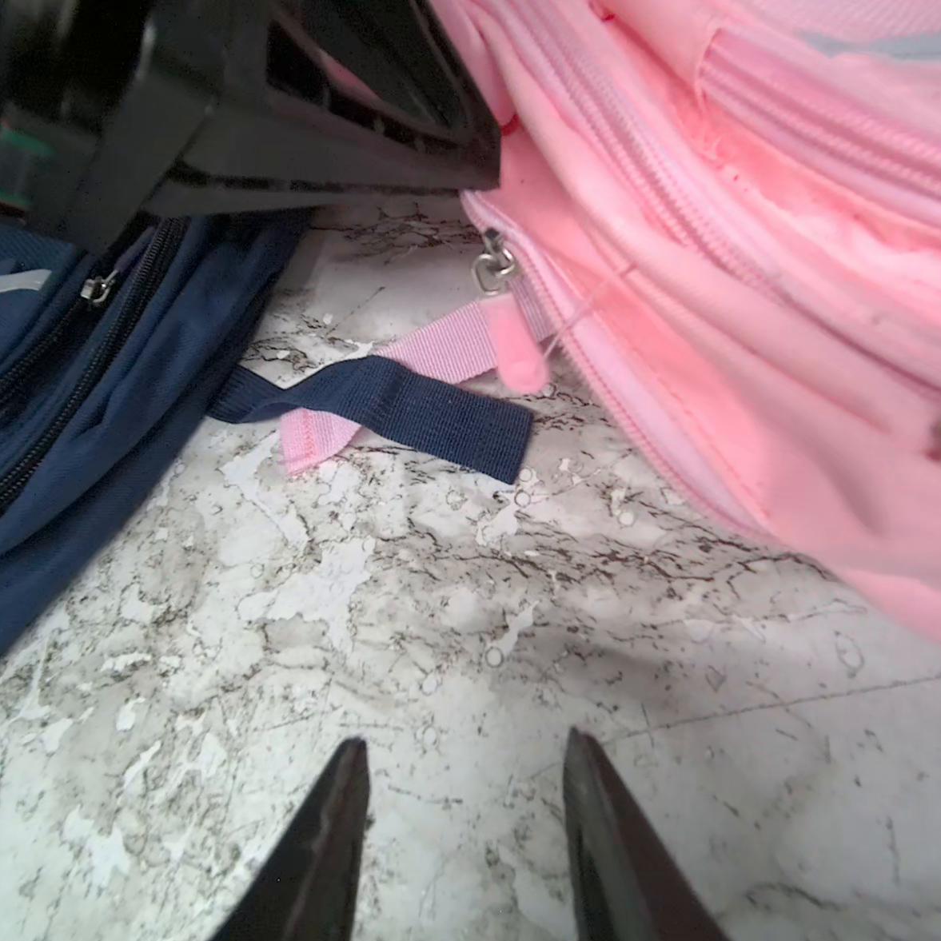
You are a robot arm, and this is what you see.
Is the black side zipper at 2,491 inside a full-height crop that spans from the image's right edge to the gripper?
No
Starting at the black side zipper at 2,491 in the picture, which horizontal direction leads toward the long pink strap at 450,351, right or left?
Right
